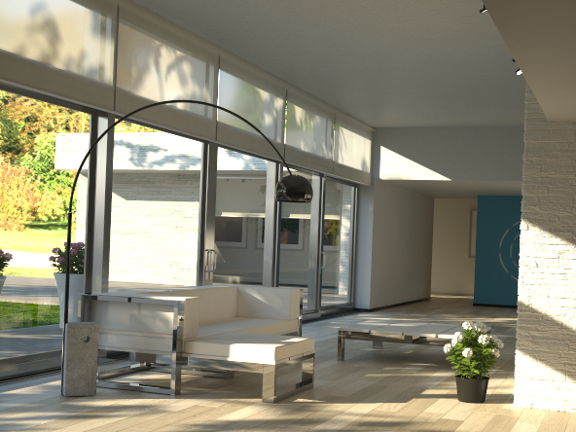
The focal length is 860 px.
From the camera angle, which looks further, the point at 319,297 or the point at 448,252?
the point at 448,252

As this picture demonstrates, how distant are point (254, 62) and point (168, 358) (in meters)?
4.57

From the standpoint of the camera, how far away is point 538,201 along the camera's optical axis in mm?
5825

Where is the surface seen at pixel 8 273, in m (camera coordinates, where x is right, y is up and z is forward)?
(-2.01, -0.42, 6.25)

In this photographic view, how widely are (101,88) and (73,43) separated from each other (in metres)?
0.48

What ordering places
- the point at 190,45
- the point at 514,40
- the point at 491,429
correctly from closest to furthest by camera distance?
1. the point at 514,40
2. the point at 491,429
3. the point at 190,45

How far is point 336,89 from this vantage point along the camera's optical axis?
36.0ft

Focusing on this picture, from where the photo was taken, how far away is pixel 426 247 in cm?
1808

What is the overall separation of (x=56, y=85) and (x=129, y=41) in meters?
1.11

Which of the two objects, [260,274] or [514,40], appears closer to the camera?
[514,40]

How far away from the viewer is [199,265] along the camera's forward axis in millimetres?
8799

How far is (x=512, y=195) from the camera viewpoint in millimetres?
16608

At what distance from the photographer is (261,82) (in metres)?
9.99

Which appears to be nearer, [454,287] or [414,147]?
[414,147]

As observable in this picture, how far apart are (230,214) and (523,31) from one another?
6176 mm

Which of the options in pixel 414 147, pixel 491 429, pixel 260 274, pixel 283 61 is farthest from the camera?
pixel 414 147

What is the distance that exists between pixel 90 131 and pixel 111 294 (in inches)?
64.5

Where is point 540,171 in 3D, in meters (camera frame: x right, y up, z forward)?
(1.72, 0.30, 5.83)

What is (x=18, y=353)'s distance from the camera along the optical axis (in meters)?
6.36

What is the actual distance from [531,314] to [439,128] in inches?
330

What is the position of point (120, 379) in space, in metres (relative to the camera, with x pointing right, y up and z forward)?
(-1.24, -1.22, 6.40)

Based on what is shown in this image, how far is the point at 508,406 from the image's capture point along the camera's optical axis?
19.1ft

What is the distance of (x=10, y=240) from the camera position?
6269mm
